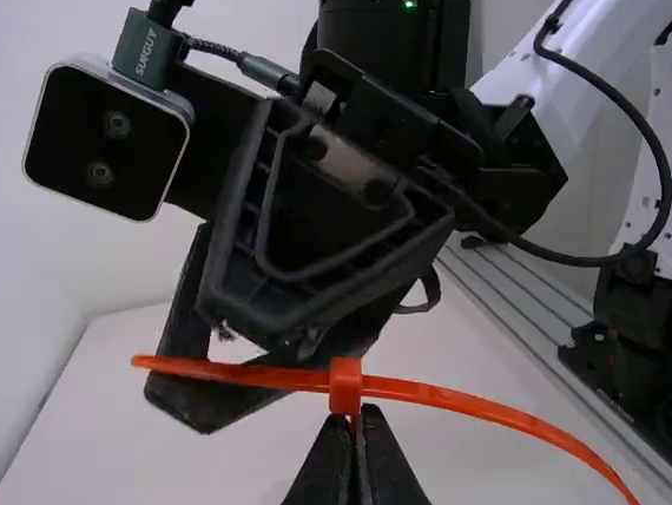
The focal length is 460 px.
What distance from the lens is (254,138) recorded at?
11.6 centimetres

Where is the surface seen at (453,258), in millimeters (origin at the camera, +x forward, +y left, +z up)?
(855, -220, -12)

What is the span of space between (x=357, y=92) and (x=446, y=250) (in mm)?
775

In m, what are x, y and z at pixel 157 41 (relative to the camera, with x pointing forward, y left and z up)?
(0.148, 0.056, 0.066)

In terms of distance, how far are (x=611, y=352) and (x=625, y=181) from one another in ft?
2.006

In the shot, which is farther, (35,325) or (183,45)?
(35,325)

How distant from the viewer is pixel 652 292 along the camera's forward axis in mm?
382

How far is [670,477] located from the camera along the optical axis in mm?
398

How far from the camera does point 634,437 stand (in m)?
0.437

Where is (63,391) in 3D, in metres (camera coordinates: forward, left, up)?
(0.699, 0.412, -0.210)

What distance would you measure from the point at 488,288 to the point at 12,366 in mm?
710

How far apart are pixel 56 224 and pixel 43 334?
0.210 meters

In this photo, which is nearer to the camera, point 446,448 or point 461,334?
point 446,448

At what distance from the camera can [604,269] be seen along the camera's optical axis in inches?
16.61

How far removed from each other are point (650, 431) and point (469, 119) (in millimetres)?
386

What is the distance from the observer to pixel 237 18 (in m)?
0.775

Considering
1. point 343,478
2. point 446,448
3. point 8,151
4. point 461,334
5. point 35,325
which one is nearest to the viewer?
point 343,478

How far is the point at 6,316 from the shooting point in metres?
0.660

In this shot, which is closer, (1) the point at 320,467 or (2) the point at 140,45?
(1) the point at 320,467

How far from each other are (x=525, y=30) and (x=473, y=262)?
43.3 cm

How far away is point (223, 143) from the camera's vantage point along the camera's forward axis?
16.6 cm

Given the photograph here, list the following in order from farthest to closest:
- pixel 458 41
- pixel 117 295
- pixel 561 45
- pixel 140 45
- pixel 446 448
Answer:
1. pixel 117 295
2. pixel 446 448
3. pixel 561 45
4. pixel 458 41
5. pixel 140 45

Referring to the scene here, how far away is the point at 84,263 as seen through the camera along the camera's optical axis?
34.66 inches
